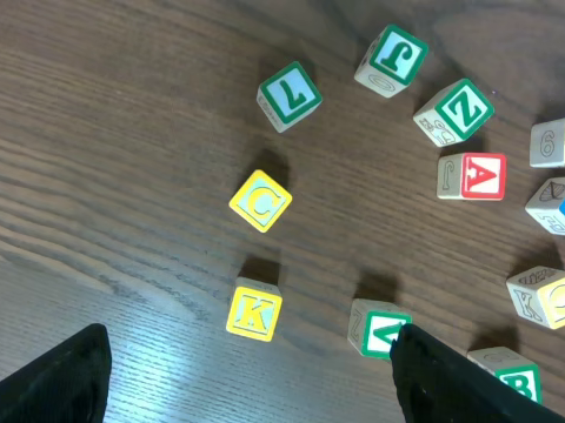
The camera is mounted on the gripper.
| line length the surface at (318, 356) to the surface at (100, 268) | 167mm. |
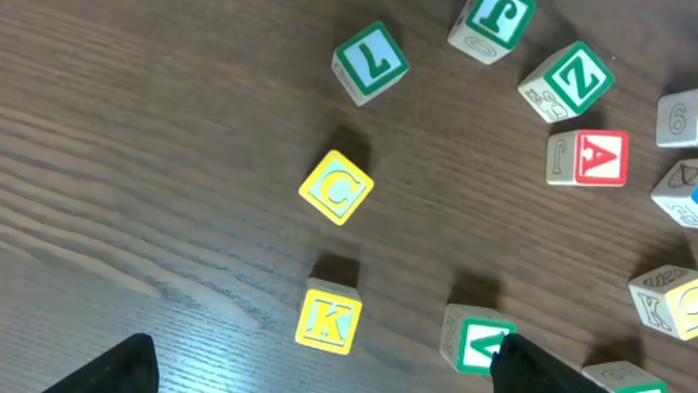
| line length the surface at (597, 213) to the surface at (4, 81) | 363mm. |
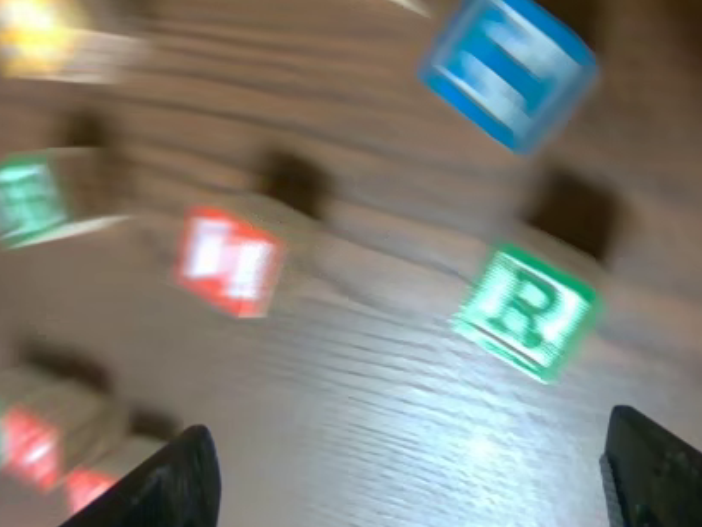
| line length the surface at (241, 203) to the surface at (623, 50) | 127mm. |
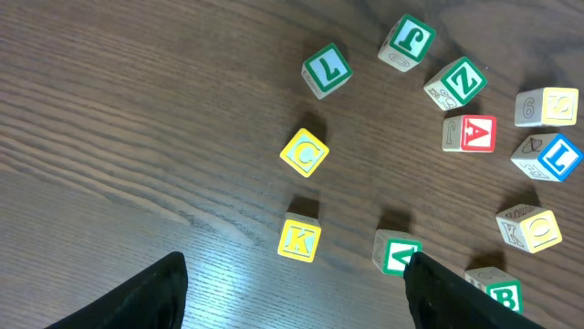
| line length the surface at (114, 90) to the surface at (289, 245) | 205mm. |
